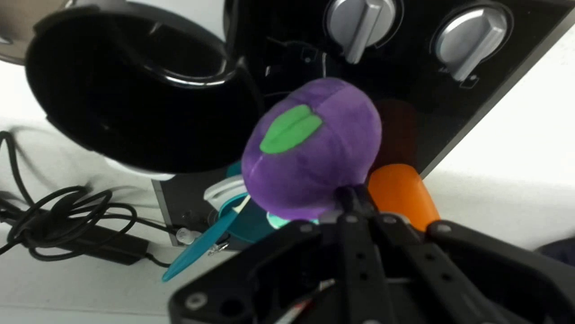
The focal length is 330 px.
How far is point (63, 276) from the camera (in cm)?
55.6
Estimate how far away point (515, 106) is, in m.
0.275
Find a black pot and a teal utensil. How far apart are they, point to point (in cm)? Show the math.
Black pot: pixel (166, 64), depth ≈ 23.7 cm
Teal utensil: pixel (196, 249), depth ≈ 25.3 cm
Offset across the image ≈ 13.8 cm
Depth offset = 25.3 − 23.7 = 1.6 cm
Total distance = √(offset across the image² + depth offset²) = √(13.8² + 1.6²) = 13.9 cm
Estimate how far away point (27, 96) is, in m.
0.286
